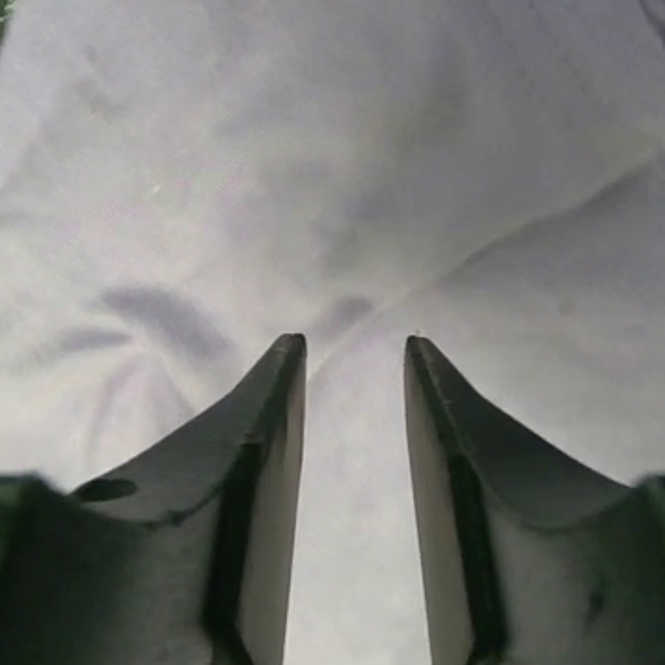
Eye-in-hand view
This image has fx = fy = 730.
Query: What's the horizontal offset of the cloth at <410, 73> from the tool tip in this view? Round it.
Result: right: 1 cm
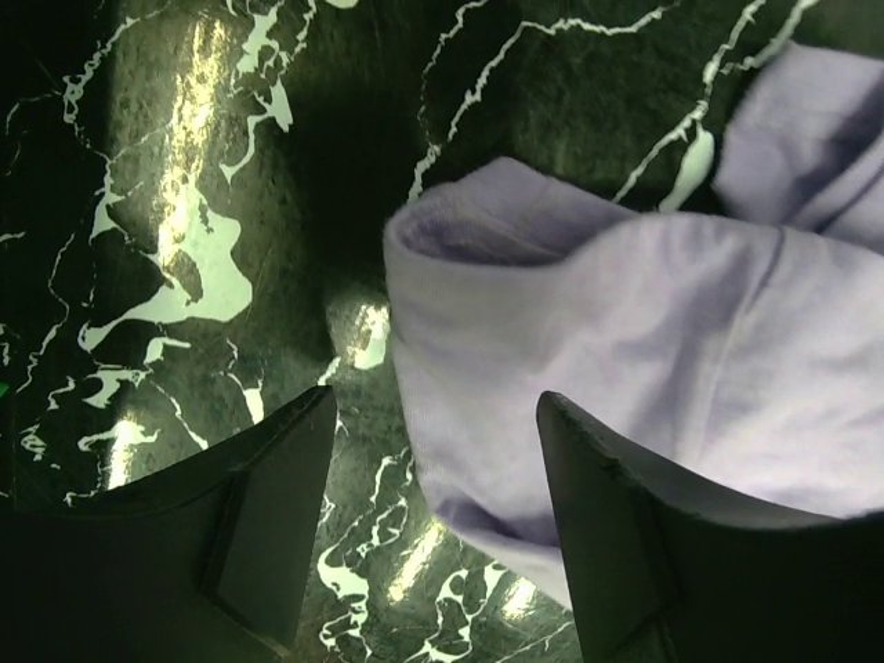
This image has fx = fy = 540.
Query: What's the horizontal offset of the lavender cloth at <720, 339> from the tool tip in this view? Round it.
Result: right: 8 cm
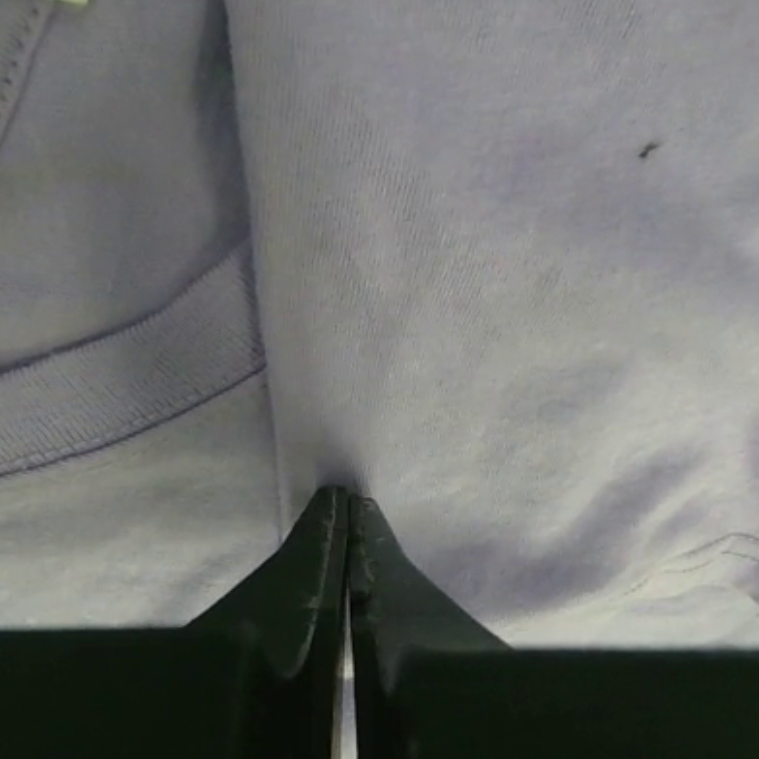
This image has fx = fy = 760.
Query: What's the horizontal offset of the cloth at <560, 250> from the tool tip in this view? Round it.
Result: right: 3 cm
